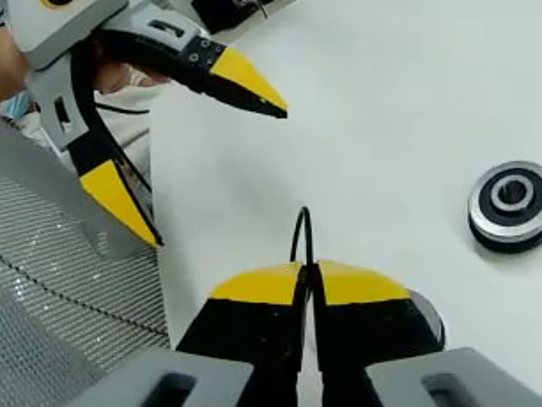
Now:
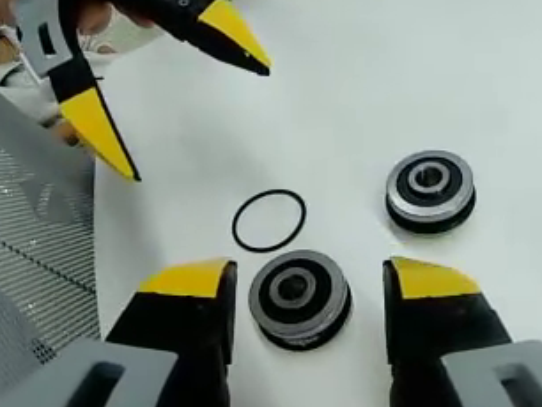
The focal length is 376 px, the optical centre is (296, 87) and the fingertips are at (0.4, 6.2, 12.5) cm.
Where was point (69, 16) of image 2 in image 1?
[85, 83]
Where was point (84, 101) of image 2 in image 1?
[102, 174]
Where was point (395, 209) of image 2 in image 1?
[479, 231]
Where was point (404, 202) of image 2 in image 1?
[489, 223]
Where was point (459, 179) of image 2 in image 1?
out of view
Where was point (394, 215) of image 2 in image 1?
[478, 236]
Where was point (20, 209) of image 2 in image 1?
[79, 251]
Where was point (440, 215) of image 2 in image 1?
[527, 233]
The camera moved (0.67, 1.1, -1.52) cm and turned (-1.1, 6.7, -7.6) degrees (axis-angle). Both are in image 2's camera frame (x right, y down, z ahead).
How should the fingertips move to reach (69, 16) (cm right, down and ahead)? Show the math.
Same point in image 1: (85, 83)
Lens distortion: too large to triangulate
Estimated depth: about 18.3 cm
Right of the camera: about -12.9 cm
Down from the camera: about -4.0 cm
Offset = (right, down, depth) - fingertips = (-12.9, -4.0, 18.3) - (0.4, 6.2, 12.5) = (-13.3, -10.2, 5.8) cm
Would closing now pinch that exact spot? no
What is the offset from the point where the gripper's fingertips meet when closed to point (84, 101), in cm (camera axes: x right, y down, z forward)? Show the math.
Same point in image 1: (102, 174)
Lens distortion: too large to triangulate
Estimated depth: about 15.3 cm
Right of the camera: about -9.8 cm
Down from the camera: about 0.7 cm
Offset = (right, down, depth) - fingertips = (-9.8, 0.7, 15.3) - (0.4, 6.2, 12.5) = (-10.2, -5.5, 2.8) cm
Would closing now pinch that exact spot? no
